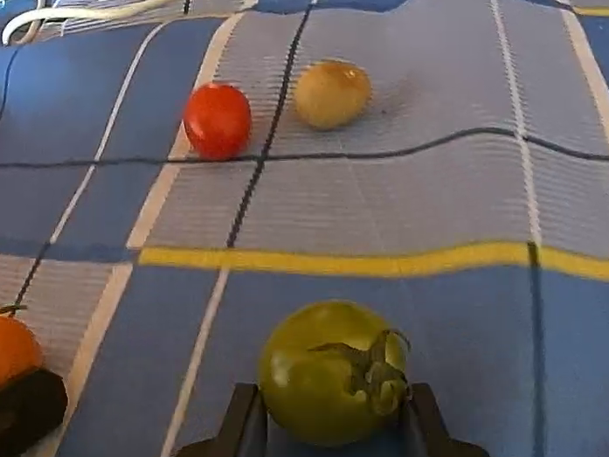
The real-world width of the green tomato @ <330, 372> is close to 3.1 centimeters.
From the lens, the green tomato @ <330, 372> is about 10.3 centimeters away.
